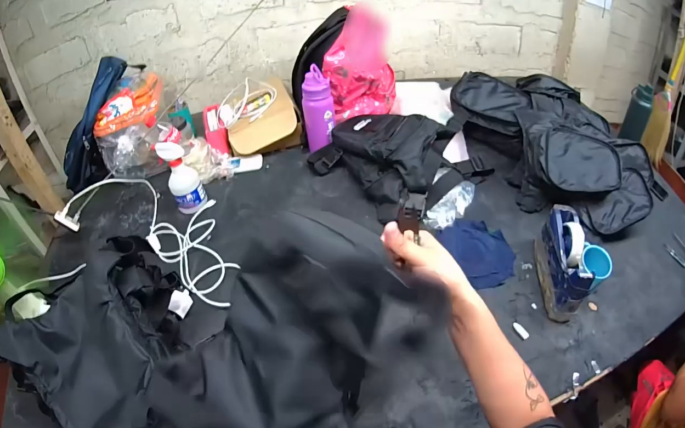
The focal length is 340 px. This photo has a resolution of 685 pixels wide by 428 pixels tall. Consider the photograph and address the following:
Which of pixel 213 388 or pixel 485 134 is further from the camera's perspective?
pixel 485 134

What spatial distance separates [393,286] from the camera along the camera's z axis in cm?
29.7

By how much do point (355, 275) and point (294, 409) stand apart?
15.1 centimetres

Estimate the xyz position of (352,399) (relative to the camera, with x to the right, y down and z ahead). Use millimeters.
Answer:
(14, 214, 349)

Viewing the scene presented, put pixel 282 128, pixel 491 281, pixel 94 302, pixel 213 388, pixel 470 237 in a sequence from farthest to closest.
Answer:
pixel 282 128
pixel 470 237
pixel 491 281
pixel 94 302
pixel 213 388

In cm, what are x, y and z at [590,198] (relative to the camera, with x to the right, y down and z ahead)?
(62.5, -4.9, 68.3)

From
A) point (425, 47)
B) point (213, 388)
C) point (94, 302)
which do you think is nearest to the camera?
point (213, 388)

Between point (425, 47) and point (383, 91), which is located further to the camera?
point (425, 47)

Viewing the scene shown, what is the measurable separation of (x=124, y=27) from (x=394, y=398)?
1.400 metres

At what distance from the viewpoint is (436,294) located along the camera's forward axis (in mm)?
284

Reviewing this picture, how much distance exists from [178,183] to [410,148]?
543 mm

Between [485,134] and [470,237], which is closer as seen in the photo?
[470,237]

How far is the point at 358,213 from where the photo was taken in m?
0.755

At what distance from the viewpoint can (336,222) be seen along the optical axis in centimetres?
36.5

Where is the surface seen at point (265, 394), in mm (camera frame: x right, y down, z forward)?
(-76, 181, 298)

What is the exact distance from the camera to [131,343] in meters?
0.327

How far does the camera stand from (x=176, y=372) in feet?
0.954

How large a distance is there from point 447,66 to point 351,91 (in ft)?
2.164

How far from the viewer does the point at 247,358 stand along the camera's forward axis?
1.057 ft

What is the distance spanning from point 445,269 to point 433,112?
69.6 cm

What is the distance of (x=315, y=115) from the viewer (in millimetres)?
824

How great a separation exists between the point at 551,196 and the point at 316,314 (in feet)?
2.330

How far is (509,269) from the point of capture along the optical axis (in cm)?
62.2
